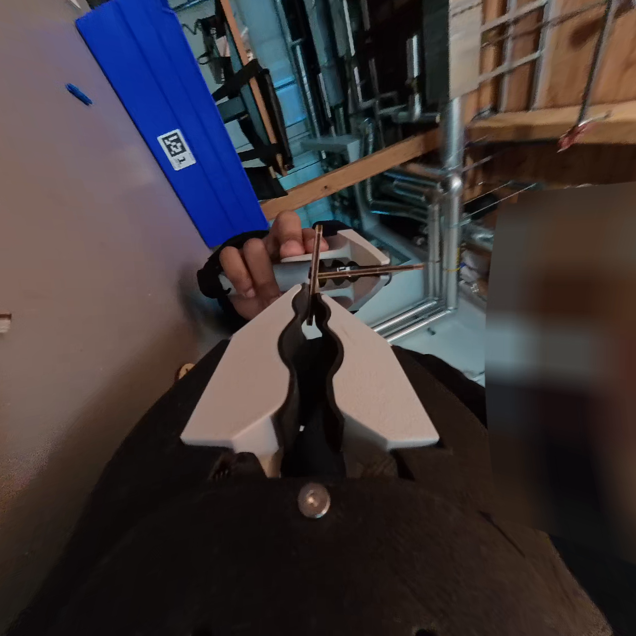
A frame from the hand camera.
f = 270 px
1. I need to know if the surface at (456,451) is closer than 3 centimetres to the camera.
No.
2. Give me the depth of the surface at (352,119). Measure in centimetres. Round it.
About 411 centimetres.
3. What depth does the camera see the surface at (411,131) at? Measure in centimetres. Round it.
About 333 centimetres.
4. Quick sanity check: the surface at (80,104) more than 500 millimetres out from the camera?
No.
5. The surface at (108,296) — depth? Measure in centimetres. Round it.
About 15 centimetres.
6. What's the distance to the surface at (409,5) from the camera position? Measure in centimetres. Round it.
About 271 centimetres.
